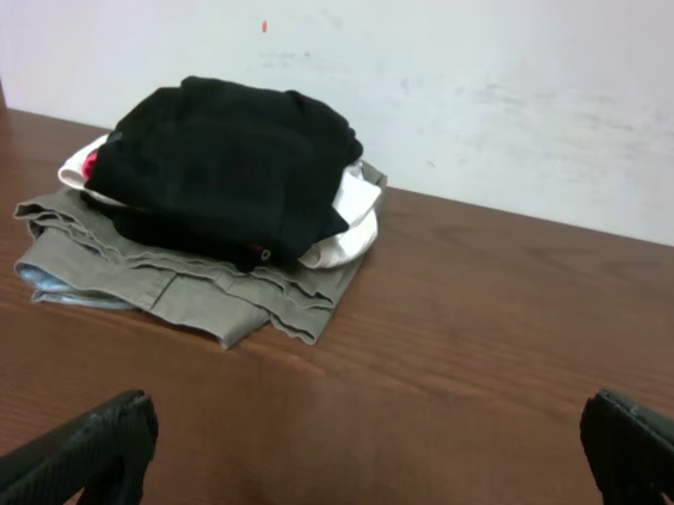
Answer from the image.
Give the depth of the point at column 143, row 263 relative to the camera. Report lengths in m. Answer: roughly 0.349 metres
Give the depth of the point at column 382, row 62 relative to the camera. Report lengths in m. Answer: roughly 0.530 metres
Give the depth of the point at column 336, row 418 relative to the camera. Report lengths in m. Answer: roughly 0.290 metres
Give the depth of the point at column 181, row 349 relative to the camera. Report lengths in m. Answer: roughly 0.323 metres
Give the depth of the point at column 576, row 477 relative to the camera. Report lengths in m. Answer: roughly 0.273 metres
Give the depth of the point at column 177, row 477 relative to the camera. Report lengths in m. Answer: roughly 0.248 metres
